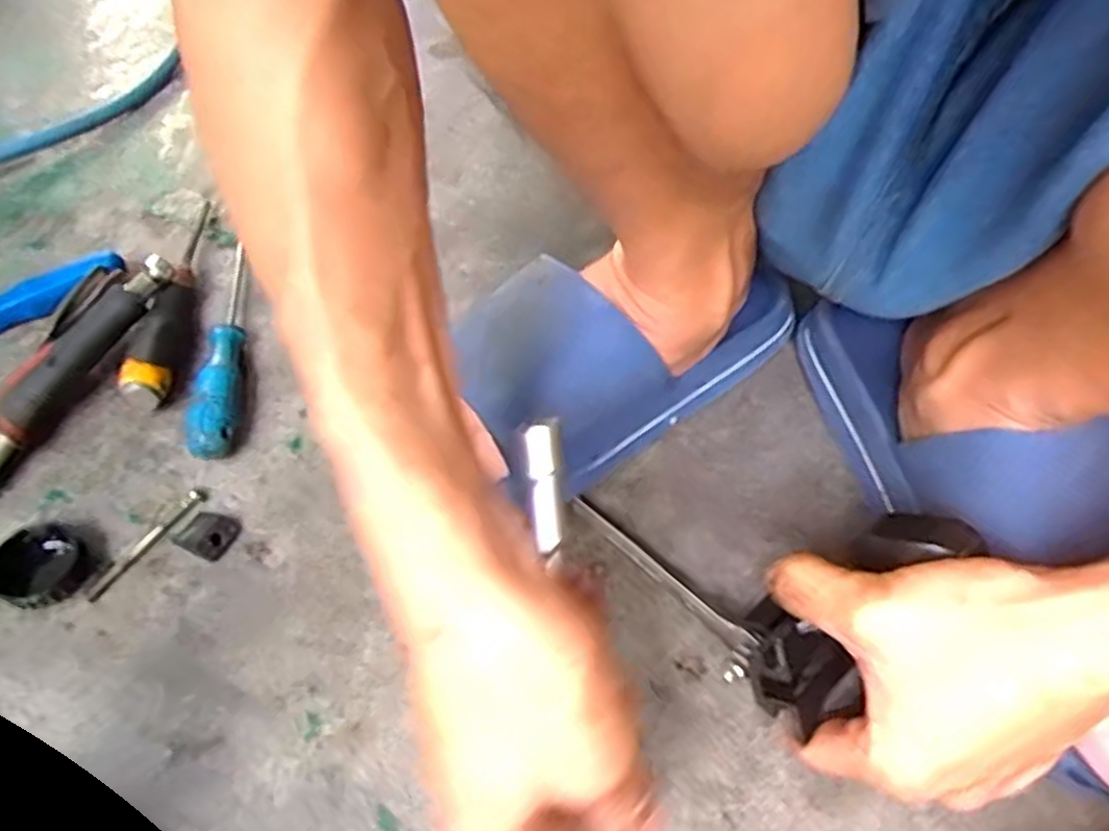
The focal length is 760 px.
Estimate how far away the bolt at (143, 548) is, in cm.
41.2
